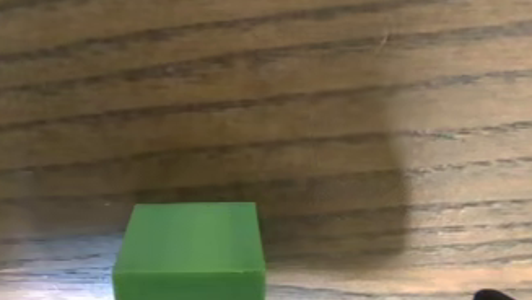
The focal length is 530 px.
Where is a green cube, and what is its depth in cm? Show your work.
Position in the image: (191, 261)
Endpoints: (116, 296), (264, 296)
Span in the image = 264 - 116 = 148 px
Actual span ≈ 2.6 cm
Distance = focal length * actual span / span in the image = 530 * 2.6 / 148 = 9.3 cm
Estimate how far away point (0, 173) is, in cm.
11.8
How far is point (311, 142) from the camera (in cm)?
11.2
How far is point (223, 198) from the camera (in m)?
0.12
